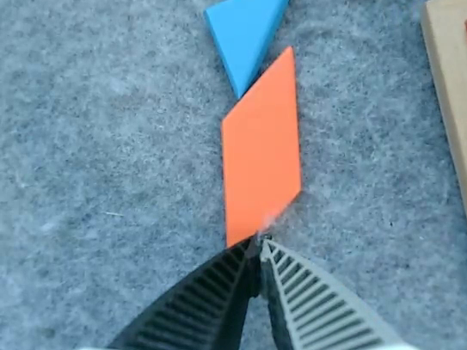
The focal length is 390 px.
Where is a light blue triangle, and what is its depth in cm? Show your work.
Location: (248, 21)
Endpoints: (203, 12), (271, 42)
Size in pixels = √((271 − 203)² + (42 − 12)²) = 74 px
Real size ≈ 2.5 cm
Depth = focal length × real size ÷ size in pixels = 390 × 2.5 ÷ 74 = 13.2 cm
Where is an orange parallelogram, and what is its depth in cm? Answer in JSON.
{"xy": [260, 148], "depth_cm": 12.5}
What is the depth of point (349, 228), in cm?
12.9
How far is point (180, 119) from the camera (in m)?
0.137
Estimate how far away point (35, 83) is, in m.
0.144
